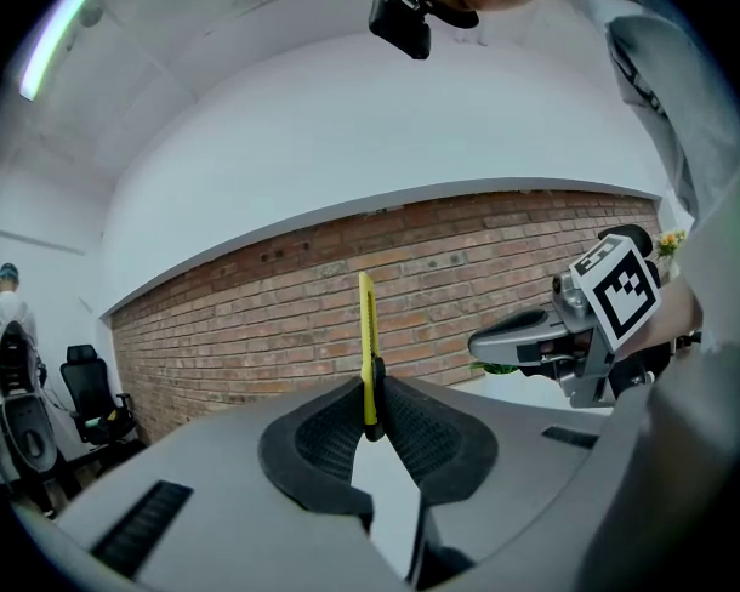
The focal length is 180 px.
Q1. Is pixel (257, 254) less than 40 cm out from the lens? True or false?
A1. False.

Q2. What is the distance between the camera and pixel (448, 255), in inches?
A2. 25.1

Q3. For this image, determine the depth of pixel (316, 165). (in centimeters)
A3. 55.1

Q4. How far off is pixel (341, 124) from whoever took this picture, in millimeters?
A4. 550

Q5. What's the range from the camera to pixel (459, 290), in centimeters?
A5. 62.7

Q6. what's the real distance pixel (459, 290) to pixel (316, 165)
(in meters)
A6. 0.684

